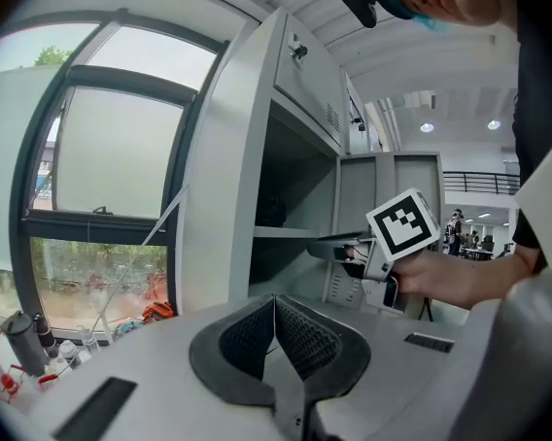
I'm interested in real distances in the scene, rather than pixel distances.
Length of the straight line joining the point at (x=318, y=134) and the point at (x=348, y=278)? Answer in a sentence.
It's about 35.2 cm.

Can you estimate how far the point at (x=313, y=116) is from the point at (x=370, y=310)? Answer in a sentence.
That's roughly 46.0 cm.

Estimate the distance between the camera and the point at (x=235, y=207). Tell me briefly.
Roughly 17.7 cm from the viewpoint.

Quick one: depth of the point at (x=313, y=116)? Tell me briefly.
27.7 cm or so.

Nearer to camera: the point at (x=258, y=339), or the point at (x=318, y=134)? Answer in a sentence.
I'd say the point at (x=258, y=339).

